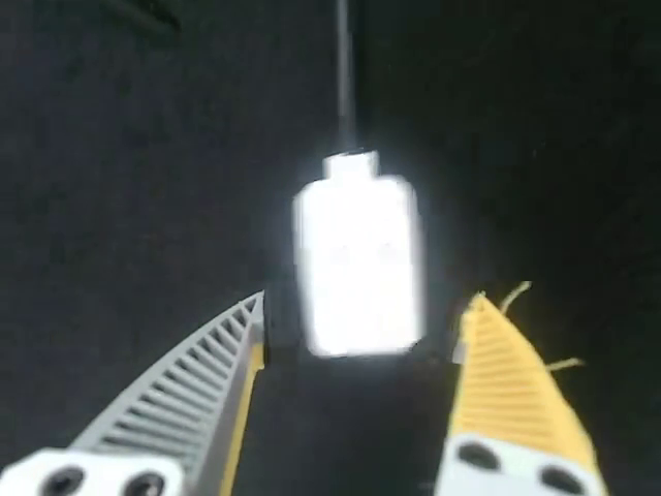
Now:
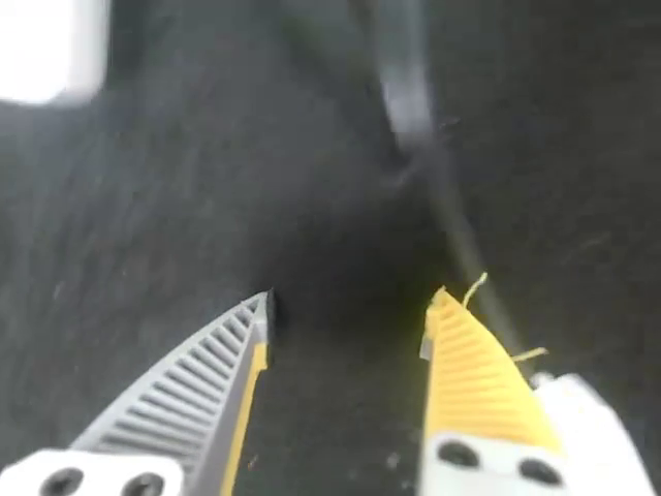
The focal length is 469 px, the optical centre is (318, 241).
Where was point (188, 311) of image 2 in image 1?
[101, 246]
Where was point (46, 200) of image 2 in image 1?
out of view
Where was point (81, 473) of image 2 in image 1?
on the gripper
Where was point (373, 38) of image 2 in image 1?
out of view
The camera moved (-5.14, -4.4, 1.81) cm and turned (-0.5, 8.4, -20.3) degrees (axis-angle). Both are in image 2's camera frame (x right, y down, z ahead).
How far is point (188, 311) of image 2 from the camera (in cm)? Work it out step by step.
Same point in image 1: (101, 246)
Lens distortion: small
With the camera's turn undone = (101, 246) rotated by (0.5, -8.4, 20.3) degrees = (26, 148)
Disparity in y = 148 - 311 = -163 px
Pixels from centre = 148 - 241 = -93 px
Depth = (focal length * move down - pixels from centre * move ahead) / disparity = (469 * (-4.4) - (-93) * 1.81) / (-163) = (-2063.6 - (-168.33)) / (-163) = -1895.27 / (-163) = 11.6 cm
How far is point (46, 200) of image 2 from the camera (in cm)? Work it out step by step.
Same point in image 1: out of view, so can't triangulate
Depth by eye: about 10.5 cm
